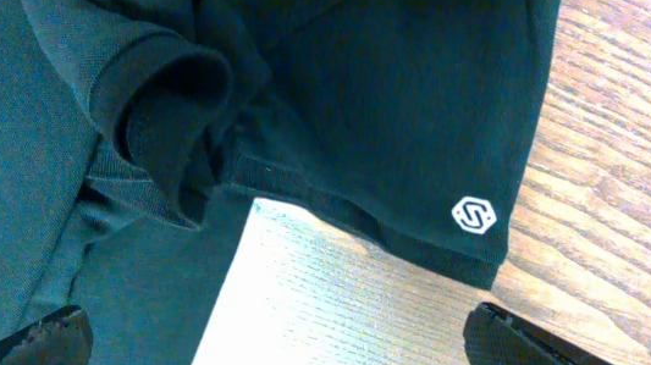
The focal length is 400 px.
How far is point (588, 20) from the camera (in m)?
0.182
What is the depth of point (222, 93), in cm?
13.3
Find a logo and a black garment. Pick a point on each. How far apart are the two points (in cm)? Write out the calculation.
Logo: at (473, 210), depth ≈ 18.6 cm
Black garment: at (326, 88), depth ≈ 17.5 cm
Offset in the image plane ≈ 8.9 cm
Depth offset = 18.6 − 17.5 = 1.1 cm
Distance = √(offset in the image plane² + depth offset²) = √(8.9² + 1.1²) = 9.0 cm
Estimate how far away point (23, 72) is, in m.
0.153
